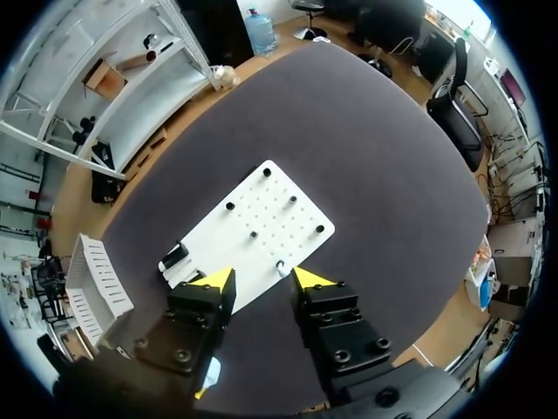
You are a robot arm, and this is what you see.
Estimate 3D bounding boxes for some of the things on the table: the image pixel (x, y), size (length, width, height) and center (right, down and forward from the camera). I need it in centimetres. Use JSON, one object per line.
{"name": "white pegboard", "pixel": [267, 219], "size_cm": [28.7, 15.8, 1.6], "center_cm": [-6.9, 7.0, 28.4]}

